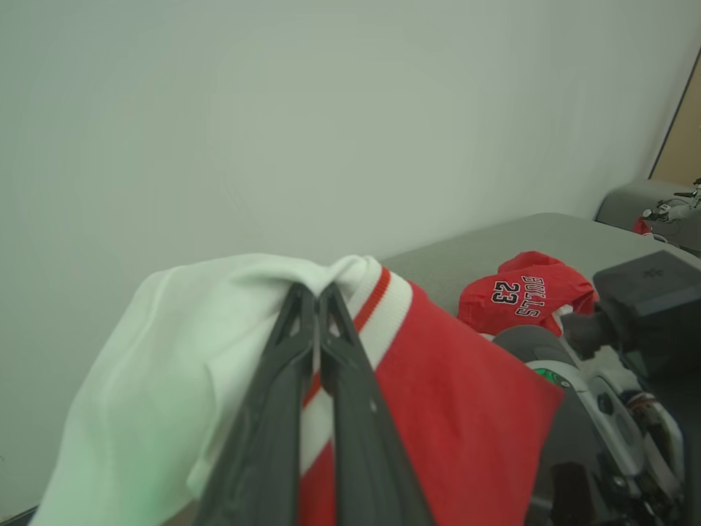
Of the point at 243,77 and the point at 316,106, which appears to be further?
the point at 316,106

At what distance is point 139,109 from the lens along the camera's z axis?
0.36m

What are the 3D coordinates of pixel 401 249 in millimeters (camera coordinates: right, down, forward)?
(118, -30, 827)

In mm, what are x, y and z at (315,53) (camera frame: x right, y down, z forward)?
(-49, -291, 493)

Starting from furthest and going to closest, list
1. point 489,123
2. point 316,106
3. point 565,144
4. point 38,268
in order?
point 565,144 → point 489,123 → point 316,106 → point 38,268

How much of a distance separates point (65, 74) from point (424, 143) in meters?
0.60

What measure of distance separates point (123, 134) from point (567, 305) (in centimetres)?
55.9

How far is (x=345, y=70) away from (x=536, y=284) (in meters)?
0.41

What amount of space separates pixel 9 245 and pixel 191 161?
0.21 metres

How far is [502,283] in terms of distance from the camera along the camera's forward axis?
480 millimetres

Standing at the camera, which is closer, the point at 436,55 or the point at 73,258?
the point at 73,258

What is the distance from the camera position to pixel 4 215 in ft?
1.00

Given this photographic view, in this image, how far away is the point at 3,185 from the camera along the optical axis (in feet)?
0.98

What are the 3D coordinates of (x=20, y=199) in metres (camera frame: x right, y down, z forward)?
(-0.330, -0.066, 0.311)

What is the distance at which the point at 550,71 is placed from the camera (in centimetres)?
100.3

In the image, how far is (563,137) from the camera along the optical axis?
125.9 cm

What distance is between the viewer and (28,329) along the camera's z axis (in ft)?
1.16

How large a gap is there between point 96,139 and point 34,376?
0.965 feet

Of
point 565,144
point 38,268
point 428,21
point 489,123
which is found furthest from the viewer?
point 565,144

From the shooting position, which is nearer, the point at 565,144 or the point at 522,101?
the point at 522,101

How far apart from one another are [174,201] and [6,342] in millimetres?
250

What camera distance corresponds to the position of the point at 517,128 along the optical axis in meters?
1.00

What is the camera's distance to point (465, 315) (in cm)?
47.8
